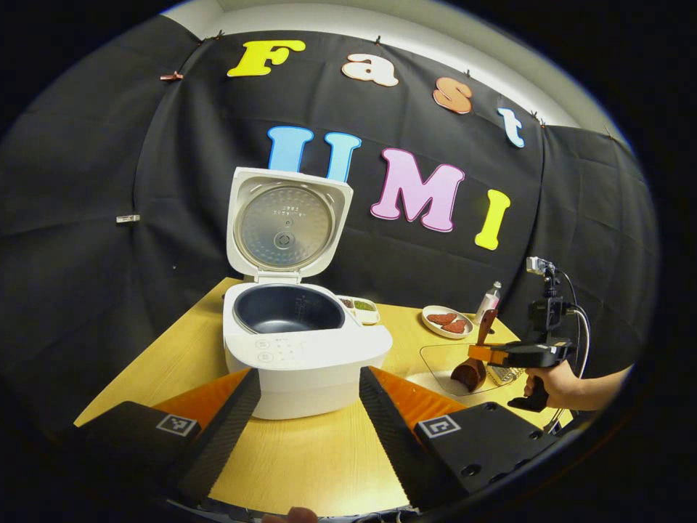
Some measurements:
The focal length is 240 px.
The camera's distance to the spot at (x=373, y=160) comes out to 0.75 meters.
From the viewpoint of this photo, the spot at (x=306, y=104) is 0.65 meters away.
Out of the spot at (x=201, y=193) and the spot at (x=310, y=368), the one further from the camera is the spot at (x=201, y=193).
